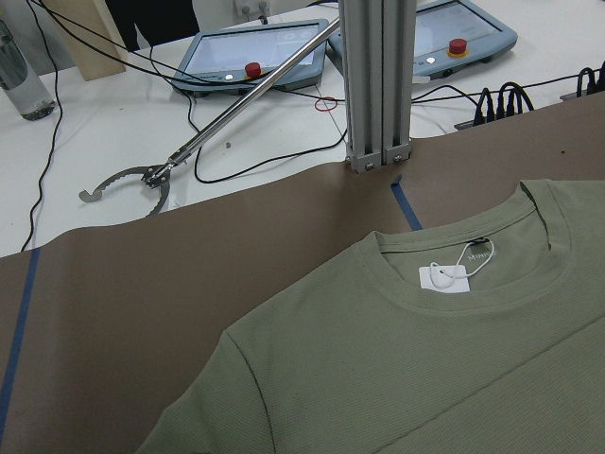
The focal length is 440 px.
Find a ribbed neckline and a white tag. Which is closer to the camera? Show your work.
Ribbed neckline: at (534, 196), depth ≈ 43.2 cm
White tag: at (452, 286), depth ≈ 38.4 cm
Comparison: 38.4 < 43.2
Closer to the camera: white tag
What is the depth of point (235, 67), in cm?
85.4
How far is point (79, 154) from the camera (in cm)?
78.3
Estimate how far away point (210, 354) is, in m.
0.375
